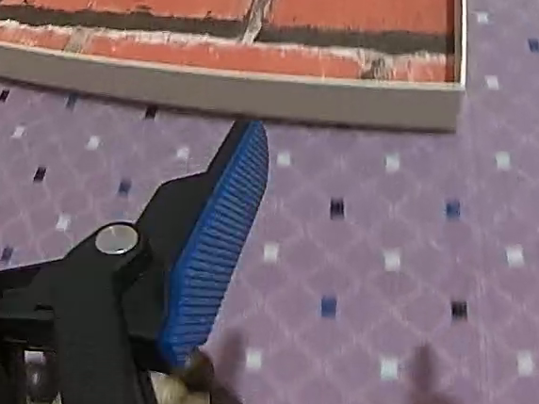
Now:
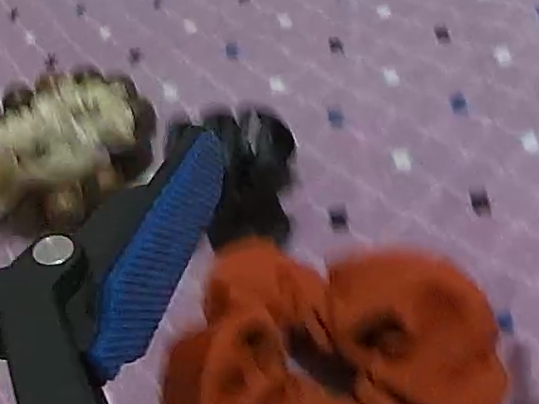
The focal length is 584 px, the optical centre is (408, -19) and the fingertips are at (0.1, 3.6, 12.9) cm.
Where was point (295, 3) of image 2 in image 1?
[403, 228]
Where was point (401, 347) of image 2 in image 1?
out of view
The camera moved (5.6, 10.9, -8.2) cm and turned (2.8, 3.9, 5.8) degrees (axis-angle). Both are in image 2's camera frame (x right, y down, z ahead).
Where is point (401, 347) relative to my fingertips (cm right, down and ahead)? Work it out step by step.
Match in image 1: out of view, so can't triangulate
Depth ≈ 12.0 cm
Right of the camera ≈ -0.2 cm
Down from the camera ≈ 8.8 cm
Offset = (right, down, depth) - fingertips = (-0.2, 8.8, 12.0) - (0.1, 3.6, 12.9) = (-0.3, 5.2, -0.9) cm
Between the fingers? no
